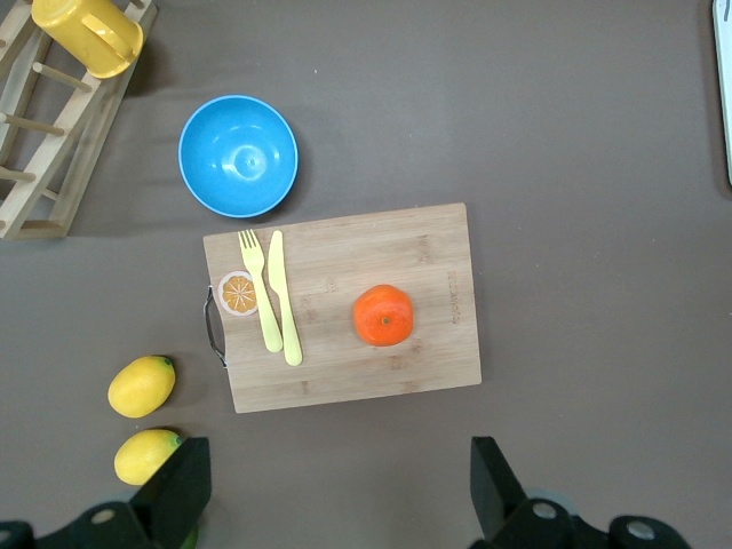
Query: Please report the left/right offset of the yellow plastic fork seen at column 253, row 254 from the gripper. [centimeters] Roughly is fine.
Result: 13 left
Query: Can you tell me how I should move the hand, sideways, vertically and forward or back, to get to the cutting board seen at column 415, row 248? [centimeters] Roughly is fine.
Result: 7 right, 7 up, 40 forward
Query: How far should the fingers shift up or down, in the wrist frame, to be in line with the yellow plastic fork? [centimeters] Roughly is fine.
Result: 6 up
